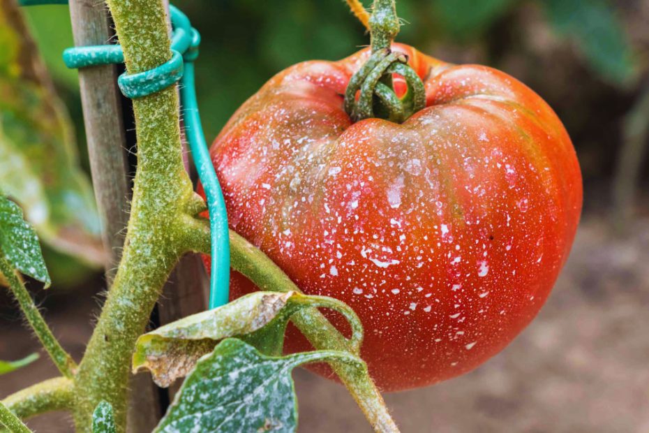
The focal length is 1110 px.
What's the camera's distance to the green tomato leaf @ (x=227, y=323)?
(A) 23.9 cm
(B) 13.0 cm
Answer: A
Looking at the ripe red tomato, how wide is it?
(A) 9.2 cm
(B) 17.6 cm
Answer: A
